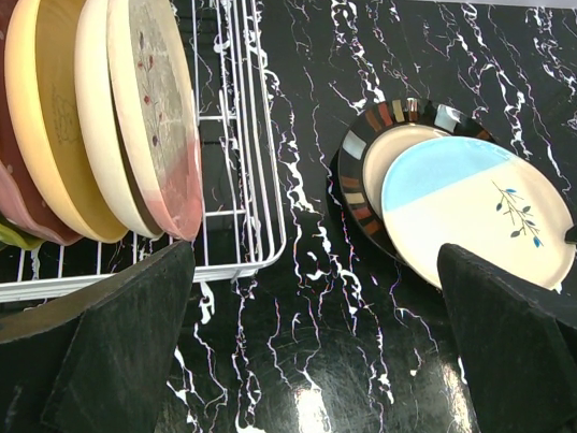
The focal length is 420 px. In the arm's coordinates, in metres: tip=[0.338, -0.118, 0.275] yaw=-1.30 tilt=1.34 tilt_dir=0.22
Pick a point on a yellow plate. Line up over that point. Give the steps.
Yellow plate: pixel (41, 32)
Where the gripper would land: (254, 349)
Error right in the picture ≈ -0.154 m
Error up in the picture ≈ 0.147 m
Picture right, in the arm's axes = (cos(yaw), sin(yaw)) = (cos(-1.30), sin(-1.30)) = (0.267, -0.964)
Picture up, in the arm's axes = (-sin(yaw), cos(yaw)) = (0.964, 0.267)
Move = error right × picture right + error up × picture up = -0.154 × (0.267, -0.964) + 0.147 × (0.964, 0.267) = (0.101, 0.188) m
New position = tip + move = (0.338, -0.118) + (0.101, 0.188) = (0.439, 0.070) m
Length of the move = √(0.101² + 0.188²) = 0.213 m
Lined up already (within 0.02 m)? 0.213 ≥ 0.02, so no
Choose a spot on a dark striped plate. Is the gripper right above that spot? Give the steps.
Dark striped plate: pixel (394, 126)
Where the gripper would land: (254, 349)
Error right in the picture ≈ 0.142 m
Error up in the picture ≈ 0.256 m
Picture right, in the arm's axes = (cos(yaw), sin(yaw)) = (cos(-1.30), sin(-1.30)) = (0.267, -0.964)
Picture up, in the arm's axes = (-sin(yaw), cos(yaw)) = (0.964, 0.267)
Move = error right × picture right + error up × picture up = 0.142 × (0.267, -0.964) + 0.256 × (0.964, 0.267) = (0.285, -0.069) m
New position = tip + move = (0.338, -0.118) + (0.285, -0.069) = (0.623, -0.187) m
Length of the move = √(0.285² + (-0.069)²) = 0.293 m
Lined up (within 0.02 m)? 0.293 ≥ 0.02, so no
